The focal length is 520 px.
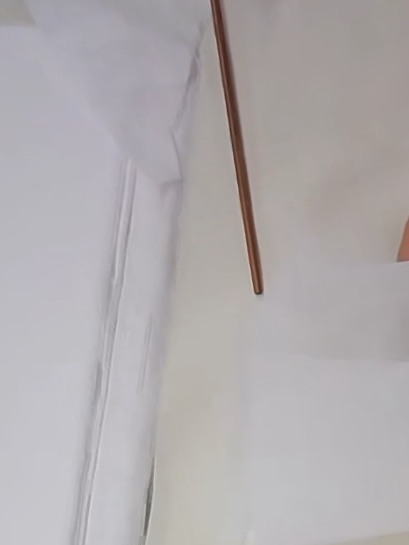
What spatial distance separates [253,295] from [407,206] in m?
0.098

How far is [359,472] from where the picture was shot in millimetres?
202

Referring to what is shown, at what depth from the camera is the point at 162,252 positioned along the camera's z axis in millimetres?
303

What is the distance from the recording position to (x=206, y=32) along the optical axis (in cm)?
35.2

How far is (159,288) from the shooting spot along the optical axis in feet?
0.966

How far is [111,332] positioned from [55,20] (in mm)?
197

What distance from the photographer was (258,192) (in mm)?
302

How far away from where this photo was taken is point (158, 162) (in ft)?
1.044

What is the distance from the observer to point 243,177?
0.310 metres

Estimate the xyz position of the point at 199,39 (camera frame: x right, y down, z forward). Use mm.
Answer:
(0, -149, 350)

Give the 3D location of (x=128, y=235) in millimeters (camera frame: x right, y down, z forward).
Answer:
(-39, -19, 305)

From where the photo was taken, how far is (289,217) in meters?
0.293

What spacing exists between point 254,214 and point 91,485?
0.532 feet

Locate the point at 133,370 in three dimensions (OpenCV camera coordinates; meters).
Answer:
(-0.034, 0.051, 0.279)

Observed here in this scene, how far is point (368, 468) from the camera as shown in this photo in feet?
0.660

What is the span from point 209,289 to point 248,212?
5.0 cm

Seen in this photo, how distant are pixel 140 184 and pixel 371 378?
0.568ft
